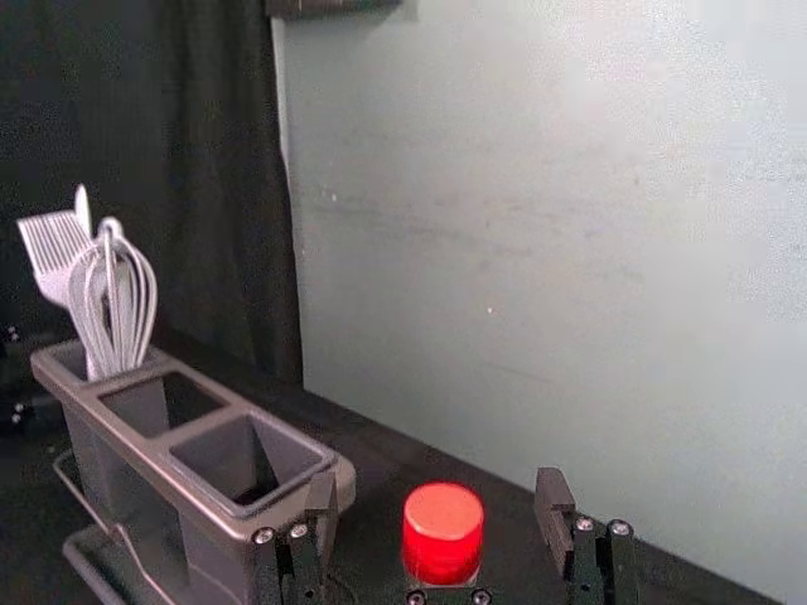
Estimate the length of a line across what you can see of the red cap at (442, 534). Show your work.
Physical span ≈ 3.0 cm
Opposite edges: (401, 534), (483, 534)
Apparent span = 483 - 401 = 82 px
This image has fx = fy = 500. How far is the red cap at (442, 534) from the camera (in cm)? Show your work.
Depth = focal length · physical span / apparent span = 500 · 3.0 / 82 = 18.3 cm
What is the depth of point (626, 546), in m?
0.122
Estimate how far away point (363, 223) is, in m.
0.885
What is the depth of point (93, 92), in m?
0.761
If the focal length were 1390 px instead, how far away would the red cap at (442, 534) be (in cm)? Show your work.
Depth = focal length · physical span / apparent span = 1390 · 3.0 / 82 = 50.9 cm
